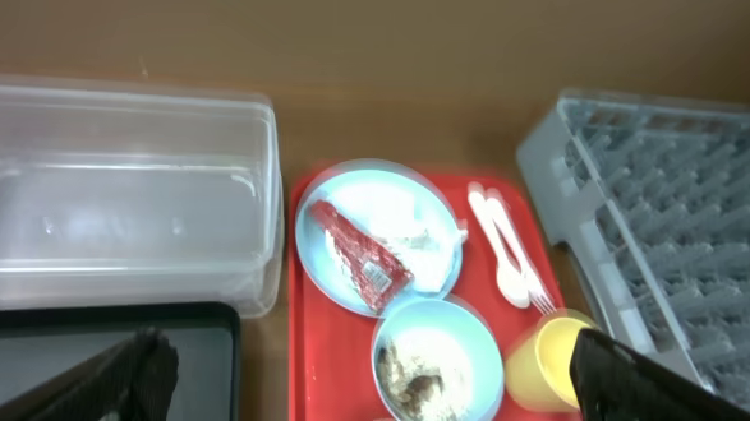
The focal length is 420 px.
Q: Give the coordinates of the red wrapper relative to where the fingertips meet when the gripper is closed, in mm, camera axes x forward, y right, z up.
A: (323, 8, -41)
